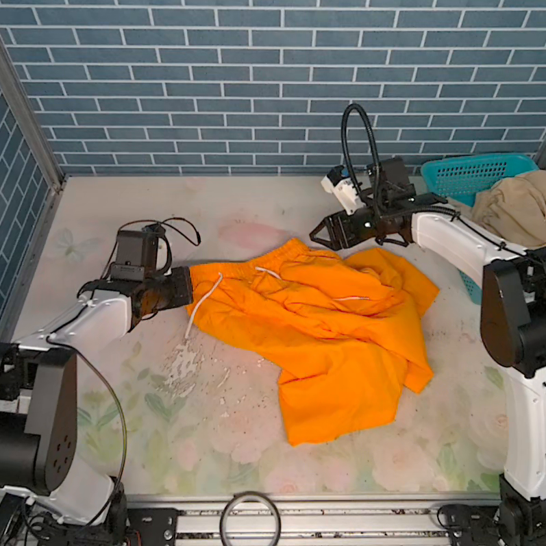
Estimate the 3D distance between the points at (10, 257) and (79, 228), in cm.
15.1
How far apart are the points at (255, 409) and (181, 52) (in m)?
0.71
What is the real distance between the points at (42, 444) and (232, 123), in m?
0.84
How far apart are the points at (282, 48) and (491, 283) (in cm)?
64.9
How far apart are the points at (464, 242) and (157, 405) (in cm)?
58.8
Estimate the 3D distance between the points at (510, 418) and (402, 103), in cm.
70.1
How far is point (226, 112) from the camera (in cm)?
114.0
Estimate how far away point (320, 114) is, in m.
1.14
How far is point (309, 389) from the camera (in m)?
0.89
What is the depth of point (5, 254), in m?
1.07
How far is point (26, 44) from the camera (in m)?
1.02
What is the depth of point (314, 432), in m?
0.85
